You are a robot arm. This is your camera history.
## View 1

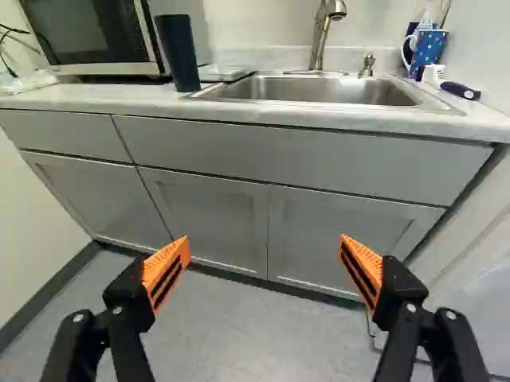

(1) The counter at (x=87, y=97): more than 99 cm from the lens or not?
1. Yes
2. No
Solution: 2
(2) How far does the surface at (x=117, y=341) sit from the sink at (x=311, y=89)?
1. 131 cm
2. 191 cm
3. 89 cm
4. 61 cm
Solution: 3
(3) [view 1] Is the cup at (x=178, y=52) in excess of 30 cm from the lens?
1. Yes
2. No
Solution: 1
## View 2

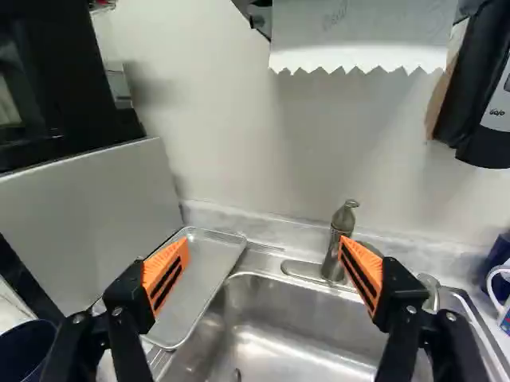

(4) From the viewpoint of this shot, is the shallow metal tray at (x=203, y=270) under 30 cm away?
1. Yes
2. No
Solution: 2
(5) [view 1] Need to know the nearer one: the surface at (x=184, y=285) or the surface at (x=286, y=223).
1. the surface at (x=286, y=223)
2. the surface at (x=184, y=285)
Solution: 1
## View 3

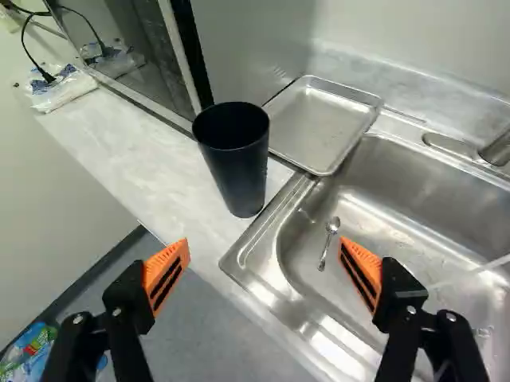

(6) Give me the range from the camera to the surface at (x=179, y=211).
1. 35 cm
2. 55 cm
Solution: 1
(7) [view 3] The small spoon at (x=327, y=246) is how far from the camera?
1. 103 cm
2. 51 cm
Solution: 2
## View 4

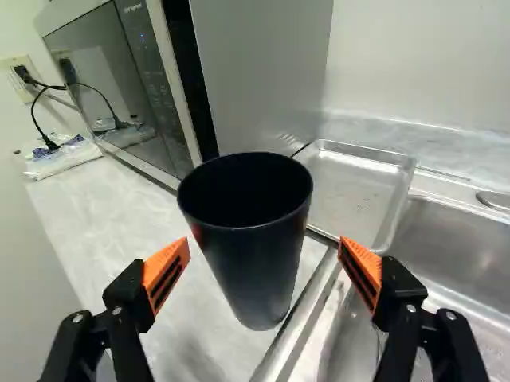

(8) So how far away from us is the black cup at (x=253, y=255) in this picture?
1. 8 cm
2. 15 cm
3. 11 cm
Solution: 3
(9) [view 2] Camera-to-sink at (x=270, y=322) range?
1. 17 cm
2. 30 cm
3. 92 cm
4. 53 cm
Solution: 4
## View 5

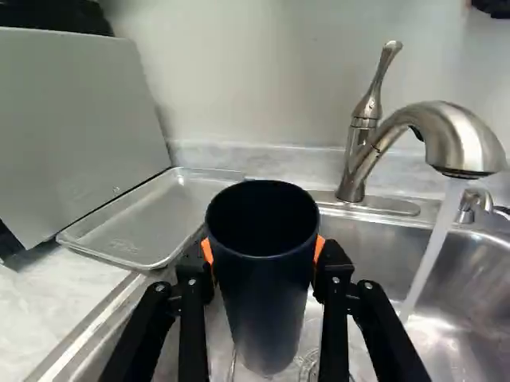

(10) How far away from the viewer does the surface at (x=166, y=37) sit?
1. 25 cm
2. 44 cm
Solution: 2
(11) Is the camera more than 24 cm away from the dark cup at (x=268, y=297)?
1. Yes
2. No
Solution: 2
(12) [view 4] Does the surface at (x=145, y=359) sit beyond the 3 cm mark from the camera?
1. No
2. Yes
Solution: 2
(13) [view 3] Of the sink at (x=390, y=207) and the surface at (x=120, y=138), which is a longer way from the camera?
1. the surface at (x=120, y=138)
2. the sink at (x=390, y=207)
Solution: 2
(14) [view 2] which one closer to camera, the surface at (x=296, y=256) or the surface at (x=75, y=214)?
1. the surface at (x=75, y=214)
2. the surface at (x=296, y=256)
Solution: 1
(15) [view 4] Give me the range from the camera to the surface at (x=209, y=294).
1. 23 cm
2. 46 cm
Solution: 1
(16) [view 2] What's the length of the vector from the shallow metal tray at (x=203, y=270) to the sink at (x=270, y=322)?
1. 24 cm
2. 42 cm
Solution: 1
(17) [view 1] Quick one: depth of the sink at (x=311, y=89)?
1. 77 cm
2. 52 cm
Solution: 1
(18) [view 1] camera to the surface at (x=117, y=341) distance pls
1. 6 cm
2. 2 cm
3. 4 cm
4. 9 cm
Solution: 4
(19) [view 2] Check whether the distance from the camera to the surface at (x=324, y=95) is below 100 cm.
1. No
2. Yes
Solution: 2
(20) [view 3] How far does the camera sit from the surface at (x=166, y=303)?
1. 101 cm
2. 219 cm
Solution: 1
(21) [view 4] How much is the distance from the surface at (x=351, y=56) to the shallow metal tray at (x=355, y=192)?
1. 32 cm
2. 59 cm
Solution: 1
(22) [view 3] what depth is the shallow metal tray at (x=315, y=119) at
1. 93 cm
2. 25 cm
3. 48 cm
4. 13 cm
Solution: 3
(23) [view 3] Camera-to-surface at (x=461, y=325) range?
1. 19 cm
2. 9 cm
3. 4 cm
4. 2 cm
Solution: 2
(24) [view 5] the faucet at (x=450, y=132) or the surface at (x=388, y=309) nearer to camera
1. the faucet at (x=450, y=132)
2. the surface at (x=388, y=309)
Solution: 2
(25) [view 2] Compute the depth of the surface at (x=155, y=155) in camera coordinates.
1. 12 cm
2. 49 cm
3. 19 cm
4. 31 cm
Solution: 2
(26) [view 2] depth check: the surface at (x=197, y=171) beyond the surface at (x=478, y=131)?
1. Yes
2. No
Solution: 1
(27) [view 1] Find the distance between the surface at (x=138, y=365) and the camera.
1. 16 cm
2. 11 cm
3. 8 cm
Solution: 3
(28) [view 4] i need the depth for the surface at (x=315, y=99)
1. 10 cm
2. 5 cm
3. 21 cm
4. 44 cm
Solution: 4
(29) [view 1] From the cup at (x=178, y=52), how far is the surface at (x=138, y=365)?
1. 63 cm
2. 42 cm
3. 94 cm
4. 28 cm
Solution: 1
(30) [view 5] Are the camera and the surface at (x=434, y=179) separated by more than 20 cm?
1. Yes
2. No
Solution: 1
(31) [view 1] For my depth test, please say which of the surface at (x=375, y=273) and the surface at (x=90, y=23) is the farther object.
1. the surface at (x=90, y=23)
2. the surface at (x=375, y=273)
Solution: 1
